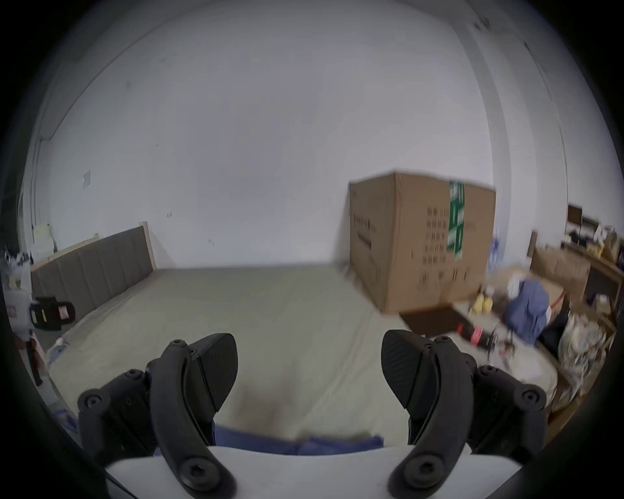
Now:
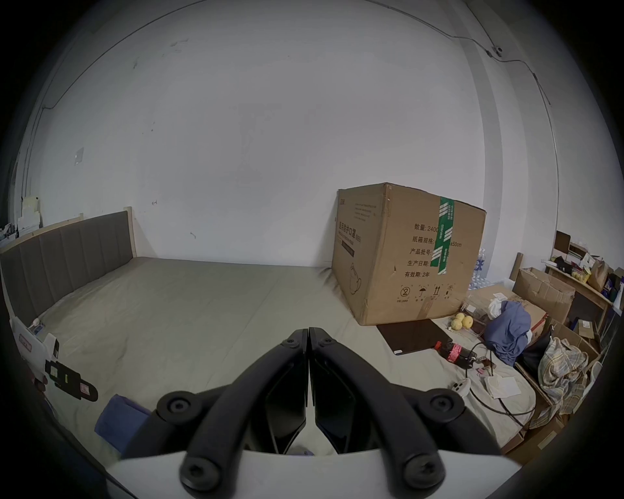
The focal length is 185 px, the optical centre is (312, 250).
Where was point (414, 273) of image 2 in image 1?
[431, 259]
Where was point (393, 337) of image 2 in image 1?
[416, 322]
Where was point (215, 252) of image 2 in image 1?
[234, 257]
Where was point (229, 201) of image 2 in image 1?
[243, 206]
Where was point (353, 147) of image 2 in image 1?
[358, 139]
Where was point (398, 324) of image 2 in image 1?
[419, 310]
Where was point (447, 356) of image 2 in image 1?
[469, 339]
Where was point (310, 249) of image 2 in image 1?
[327, 244]
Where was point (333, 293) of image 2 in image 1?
[354, 286]
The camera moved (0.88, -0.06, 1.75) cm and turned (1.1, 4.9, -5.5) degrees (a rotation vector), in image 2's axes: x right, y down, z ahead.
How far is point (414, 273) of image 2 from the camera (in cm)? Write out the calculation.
In image 1: (431, 259)
Lens distortion: too large to triangulate
Depth by eye ≈ 58.1 cm
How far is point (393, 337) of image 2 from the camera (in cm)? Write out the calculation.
In image 1: (416, 322)
Lens distortion: too large to triangulate
Depth by eye ≈ 55.7 cm
